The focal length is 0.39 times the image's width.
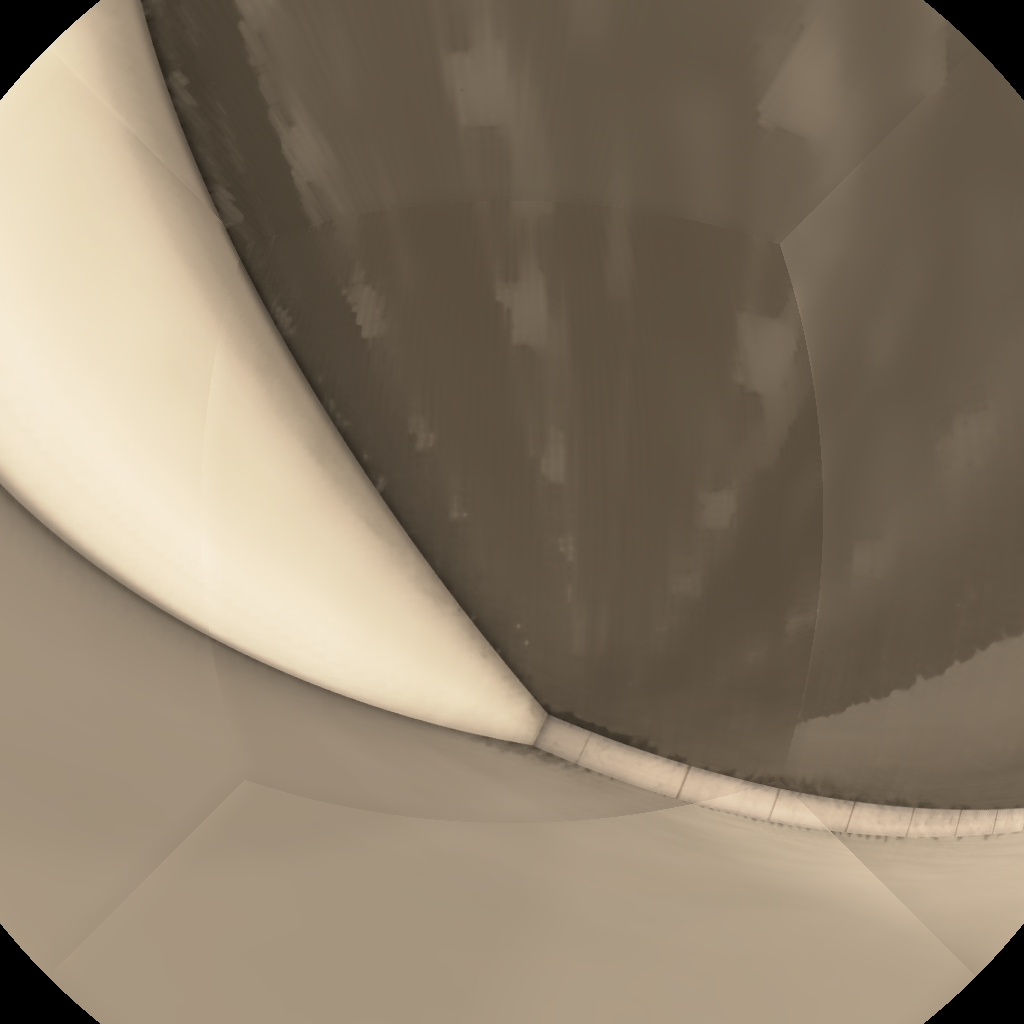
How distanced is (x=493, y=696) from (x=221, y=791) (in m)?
0.574

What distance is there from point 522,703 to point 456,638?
490mm

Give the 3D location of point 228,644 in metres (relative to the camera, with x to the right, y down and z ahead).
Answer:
(-0.137, 0.064, 0.150)

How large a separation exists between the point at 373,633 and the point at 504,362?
22.2 centimetres

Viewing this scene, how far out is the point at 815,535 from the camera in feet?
0.310

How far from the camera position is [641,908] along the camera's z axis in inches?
2.79

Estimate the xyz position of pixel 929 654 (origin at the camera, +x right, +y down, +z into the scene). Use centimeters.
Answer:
(18.9, 6.4, 9.8)

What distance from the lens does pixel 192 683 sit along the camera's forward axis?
81 mm

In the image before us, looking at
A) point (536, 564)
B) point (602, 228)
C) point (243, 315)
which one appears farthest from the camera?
point (536, 564)

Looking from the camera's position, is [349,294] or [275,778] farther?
[349,294]

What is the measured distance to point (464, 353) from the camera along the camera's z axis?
0.107 m

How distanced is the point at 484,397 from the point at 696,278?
2.88 inches

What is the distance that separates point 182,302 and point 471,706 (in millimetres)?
526

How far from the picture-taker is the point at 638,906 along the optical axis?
0.237 feet

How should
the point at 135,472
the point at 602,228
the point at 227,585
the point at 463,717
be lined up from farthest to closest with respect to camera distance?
1. the point at 463,717
2. the point at 227,585
3. the point at 135,472
4. the point at 602,228

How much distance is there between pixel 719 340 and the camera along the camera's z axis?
0.069 m

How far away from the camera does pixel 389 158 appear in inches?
2.41

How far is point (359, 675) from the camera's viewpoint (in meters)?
0.254

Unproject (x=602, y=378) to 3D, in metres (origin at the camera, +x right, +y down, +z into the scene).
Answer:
(0.022, -0.033, 0.093)

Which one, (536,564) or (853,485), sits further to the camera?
(536,564)

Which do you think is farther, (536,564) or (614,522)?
(536,564)

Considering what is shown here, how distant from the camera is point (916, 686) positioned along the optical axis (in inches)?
4.70

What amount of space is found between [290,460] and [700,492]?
17.0 centimetres
